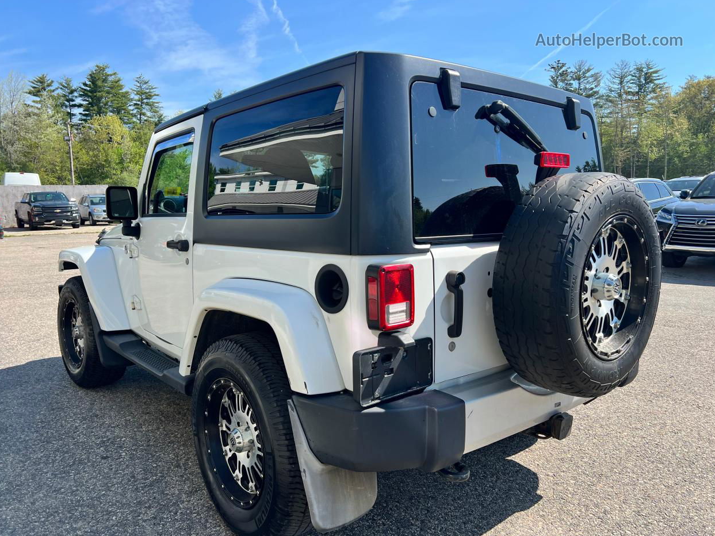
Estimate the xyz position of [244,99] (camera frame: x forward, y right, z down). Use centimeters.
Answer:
(263, -57, -86)

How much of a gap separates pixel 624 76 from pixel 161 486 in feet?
216

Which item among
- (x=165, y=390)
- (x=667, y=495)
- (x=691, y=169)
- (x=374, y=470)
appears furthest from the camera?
(x=691, y=169)

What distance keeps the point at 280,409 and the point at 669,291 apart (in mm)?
8007

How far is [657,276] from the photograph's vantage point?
7.96 ft

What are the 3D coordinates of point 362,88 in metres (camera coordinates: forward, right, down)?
(1.95, 0.02, -0.68)

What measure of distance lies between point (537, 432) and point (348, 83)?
192 centimetres

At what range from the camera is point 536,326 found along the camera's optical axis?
1990 mm

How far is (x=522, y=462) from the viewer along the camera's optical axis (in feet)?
10.1

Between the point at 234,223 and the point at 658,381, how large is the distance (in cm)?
379

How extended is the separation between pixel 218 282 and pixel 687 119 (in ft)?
222

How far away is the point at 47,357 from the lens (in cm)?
520

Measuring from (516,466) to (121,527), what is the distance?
2.14m

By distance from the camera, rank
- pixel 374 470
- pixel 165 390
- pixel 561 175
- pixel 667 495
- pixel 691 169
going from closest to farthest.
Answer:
pixel 374 470 < pixel 561 175 < pixel 667 495 < pixel 165 390 < pixel 691 169

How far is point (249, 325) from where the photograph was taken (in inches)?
106

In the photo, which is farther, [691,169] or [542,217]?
[691,169]

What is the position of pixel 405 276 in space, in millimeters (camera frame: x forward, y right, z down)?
(1969, 182, 34)

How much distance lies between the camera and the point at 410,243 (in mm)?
2012

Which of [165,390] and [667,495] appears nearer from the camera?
[667,495]

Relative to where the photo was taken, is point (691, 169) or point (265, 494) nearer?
point (265, 494)

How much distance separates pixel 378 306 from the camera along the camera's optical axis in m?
1.90

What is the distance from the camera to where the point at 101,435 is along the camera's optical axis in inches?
135

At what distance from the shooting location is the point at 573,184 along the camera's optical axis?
2.11 meters
